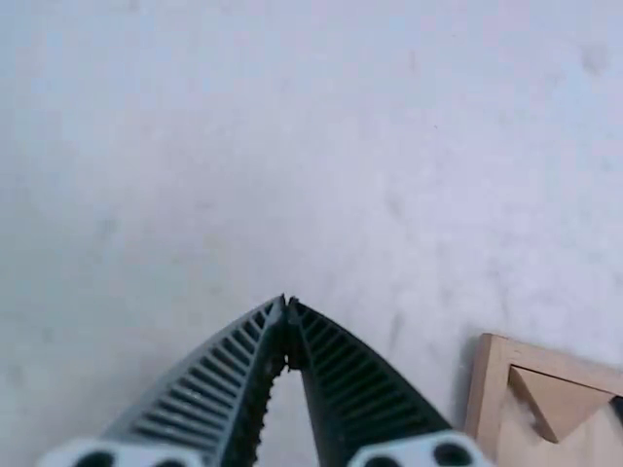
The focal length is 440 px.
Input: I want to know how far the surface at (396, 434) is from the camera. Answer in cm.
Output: 8.1 centimeters.
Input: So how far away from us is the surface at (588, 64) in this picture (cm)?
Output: 22.2 centimeters.
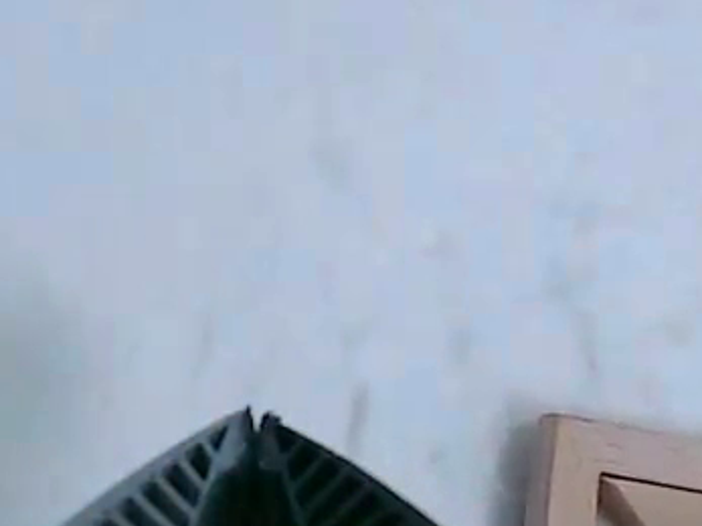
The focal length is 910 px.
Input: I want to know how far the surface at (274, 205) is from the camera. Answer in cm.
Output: 17.5 centimeters.
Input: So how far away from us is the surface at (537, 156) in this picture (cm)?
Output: 19.2 centimeters.
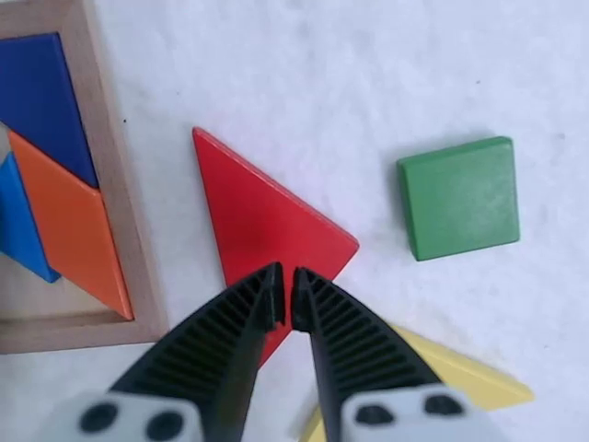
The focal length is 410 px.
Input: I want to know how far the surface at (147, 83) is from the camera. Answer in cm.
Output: 13.8 centimeters.
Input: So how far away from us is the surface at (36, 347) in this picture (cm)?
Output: 15.9 centimeters.
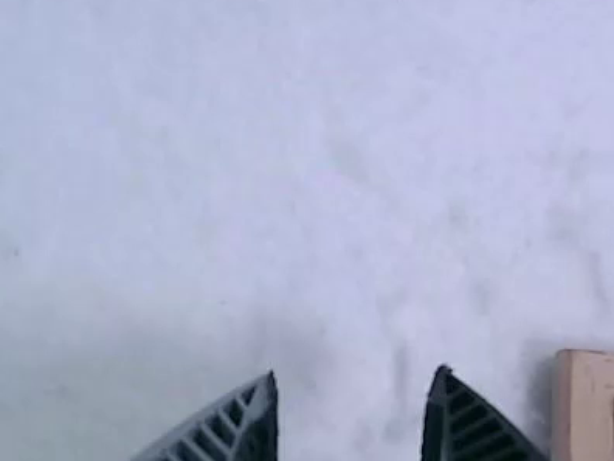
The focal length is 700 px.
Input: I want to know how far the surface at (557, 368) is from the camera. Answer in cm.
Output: 14.8 centimeters.
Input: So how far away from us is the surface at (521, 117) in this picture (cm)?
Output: 16.6 centimeters.
